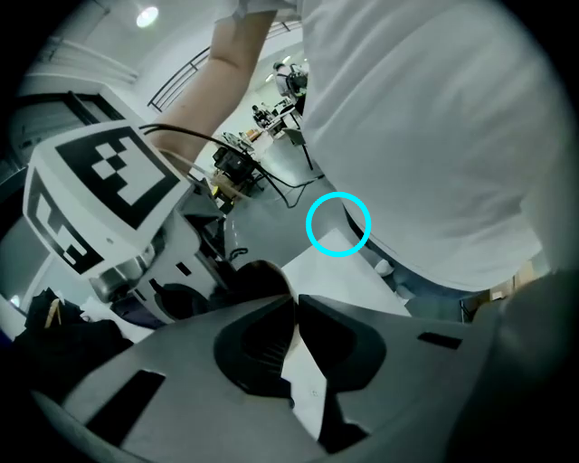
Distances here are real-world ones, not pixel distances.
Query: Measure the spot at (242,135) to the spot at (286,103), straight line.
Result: about 1.51 m
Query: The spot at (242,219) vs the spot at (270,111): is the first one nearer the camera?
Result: yep
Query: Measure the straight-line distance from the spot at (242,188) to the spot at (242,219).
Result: about 0.90 m
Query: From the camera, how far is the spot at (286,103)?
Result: about 2.94 m
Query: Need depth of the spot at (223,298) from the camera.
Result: about 0.08 m
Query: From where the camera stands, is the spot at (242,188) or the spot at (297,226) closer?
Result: the spot at (297,226)
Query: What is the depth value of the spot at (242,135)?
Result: about 3.33 m
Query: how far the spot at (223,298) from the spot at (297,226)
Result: about 1.64 m
